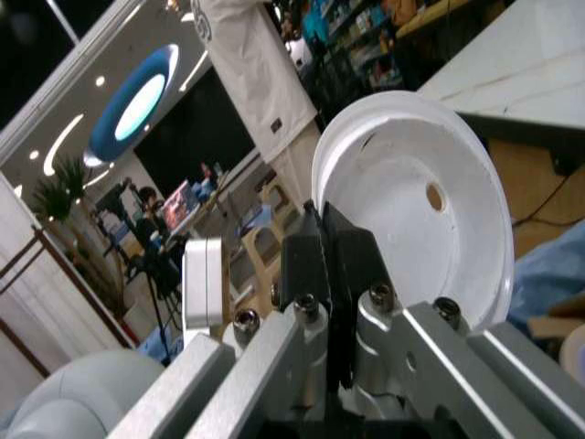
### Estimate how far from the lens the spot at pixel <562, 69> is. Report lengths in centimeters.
~39 cm

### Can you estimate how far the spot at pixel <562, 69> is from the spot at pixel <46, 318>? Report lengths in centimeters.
~331 cm

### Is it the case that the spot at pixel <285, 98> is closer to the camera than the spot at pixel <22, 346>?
yes

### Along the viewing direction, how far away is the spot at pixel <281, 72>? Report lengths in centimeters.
~117 cm

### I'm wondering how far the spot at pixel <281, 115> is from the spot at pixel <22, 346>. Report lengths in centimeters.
~281 cm

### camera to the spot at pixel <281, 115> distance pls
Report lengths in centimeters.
~121 cm

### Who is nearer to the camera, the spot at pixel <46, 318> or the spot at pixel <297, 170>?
the spot at pixel <297, 170>

